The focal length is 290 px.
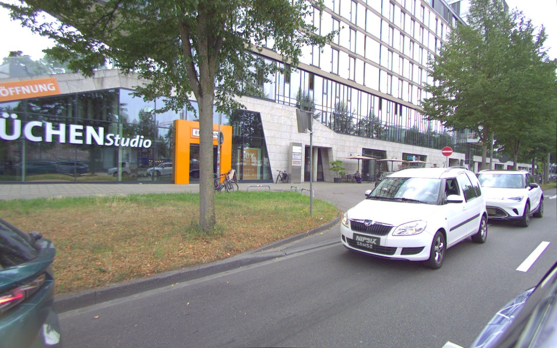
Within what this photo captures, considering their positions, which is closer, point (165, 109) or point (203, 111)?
point (203, 111)

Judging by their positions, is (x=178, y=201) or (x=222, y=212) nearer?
(x=222, y=212)

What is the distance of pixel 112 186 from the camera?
582 inches

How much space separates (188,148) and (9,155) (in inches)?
341

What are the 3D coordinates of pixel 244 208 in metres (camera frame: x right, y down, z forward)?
(-0.92, 1.13, 8.88)

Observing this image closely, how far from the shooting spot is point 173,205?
927 cm

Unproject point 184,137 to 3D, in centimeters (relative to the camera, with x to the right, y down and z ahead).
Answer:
(-576, -205, 1848)

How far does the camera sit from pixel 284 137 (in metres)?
24.7

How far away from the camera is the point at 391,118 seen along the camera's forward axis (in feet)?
123

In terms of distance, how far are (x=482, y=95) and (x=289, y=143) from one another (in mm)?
13763

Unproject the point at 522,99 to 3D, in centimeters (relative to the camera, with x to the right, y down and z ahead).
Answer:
(1401, -386, 1625)

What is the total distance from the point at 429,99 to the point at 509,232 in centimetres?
1685

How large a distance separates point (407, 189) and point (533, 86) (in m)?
15.7

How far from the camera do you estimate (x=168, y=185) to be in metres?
16.7

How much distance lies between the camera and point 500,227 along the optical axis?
786 centimetres

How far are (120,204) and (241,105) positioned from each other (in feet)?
15.8

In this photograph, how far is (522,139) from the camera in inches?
991

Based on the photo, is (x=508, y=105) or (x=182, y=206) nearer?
(x=182, y=206)

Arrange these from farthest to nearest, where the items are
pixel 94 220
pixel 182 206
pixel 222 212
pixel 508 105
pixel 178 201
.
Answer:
1. pixel 508 105
2. pixel 178 201
3. pixel 182 206
4. pixel 222 212
5. pixel 94 220

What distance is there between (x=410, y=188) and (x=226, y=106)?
564 centimetres

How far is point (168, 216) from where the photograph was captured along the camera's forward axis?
743 centimetres

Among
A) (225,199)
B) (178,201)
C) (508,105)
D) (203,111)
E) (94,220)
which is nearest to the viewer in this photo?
(203,111)

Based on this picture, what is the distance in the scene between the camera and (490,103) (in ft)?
54.4
